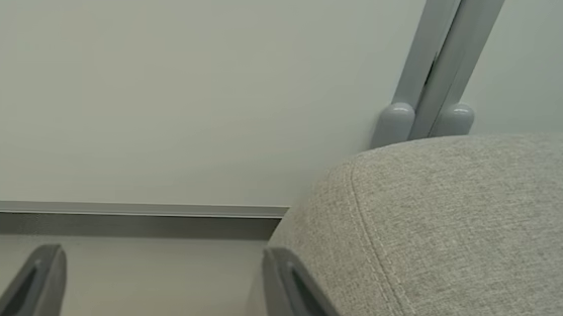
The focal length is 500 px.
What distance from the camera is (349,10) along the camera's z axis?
567 millimetres

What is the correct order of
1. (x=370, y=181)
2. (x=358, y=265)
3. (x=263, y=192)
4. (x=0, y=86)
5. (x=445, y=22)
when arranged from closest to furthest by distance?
1. (x=358, y=265)
2. (x=370, y=181)
3. (x=0, y=86)
4. (x=445, y=22)
5. (x=263, y=192)

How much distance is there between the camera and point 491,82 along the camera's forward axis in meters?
0.65

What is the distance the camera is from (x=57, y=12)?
49.6cm

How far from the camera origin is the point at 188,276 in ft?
2.17

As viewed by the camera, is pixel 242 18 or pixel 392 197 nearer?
pixel 392 197

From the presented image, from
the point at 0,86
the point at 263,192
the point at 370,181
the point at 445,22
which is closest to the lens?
the point at 370,181

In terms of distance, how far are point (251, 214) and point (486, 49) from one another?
32.6 centimetres

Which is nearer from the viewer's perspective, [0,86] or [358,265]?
[358,265]

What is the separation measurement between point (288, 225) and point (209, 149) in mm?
284

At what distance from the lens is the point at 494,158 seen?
0.33 metres

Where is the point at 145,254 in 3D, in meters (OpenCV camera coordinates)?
(-0.189, 0.137, 0.677)

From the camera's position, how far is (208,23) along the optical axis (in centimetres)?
54.1

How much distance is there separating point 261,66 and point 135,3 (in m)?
0.15

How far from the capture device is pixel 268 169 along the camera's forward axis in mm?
659

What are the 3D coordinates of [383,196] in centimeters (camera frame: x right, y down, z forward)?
(5.7, 2.3, 31.1)

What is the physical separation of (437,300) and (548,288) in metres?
0.04

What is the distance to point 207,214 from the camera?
0.68 metres

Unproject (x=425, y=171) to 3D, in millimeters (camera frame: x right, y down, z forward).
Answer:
(81, 9, 324)

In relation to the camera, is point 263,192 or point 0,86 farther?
point 263,192

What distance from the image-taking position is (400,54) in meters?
0.61

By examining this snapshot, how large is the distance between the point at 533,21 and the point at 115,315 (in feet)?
1.86

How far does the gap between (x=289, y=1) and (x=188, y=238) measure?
0.35m
